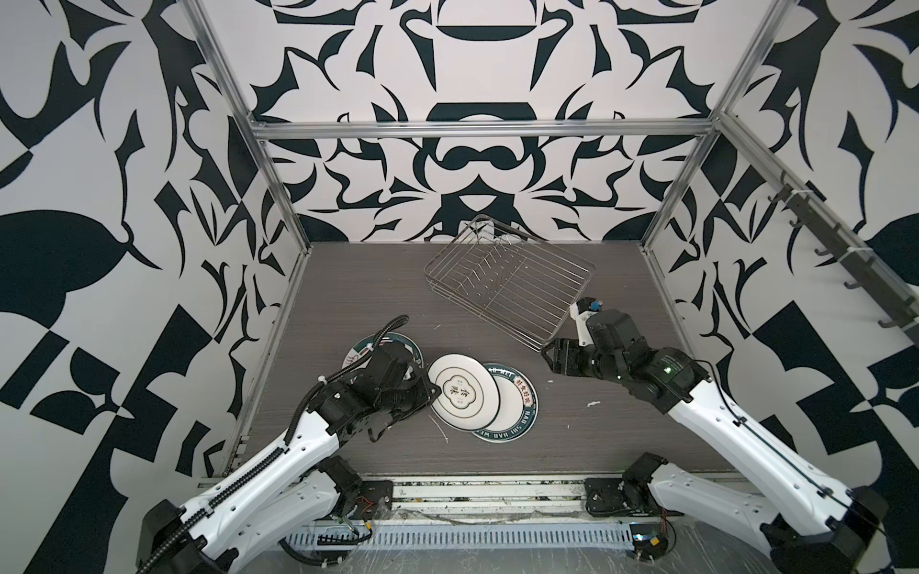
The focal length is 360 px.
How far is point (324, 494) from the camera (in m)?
0.611
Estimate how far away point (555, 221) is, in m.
1.217
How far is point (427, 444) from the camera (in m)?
0.831
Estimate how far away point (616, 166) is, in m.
1.055
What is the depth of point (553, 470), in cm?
79.5
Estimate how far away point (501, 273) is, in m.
1.053
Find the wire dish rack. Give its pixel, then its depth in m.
(525, 286), 1.096 m
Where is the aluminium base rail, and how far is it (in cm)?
(439, 502), 76.6 cm
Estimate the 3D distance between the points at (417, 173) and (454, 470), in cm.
79.0
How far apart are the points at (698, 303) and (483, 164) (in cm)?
72.8
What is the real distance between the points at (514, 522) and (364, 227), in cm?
93.7
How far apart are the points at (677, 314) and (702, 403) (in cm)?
73.5
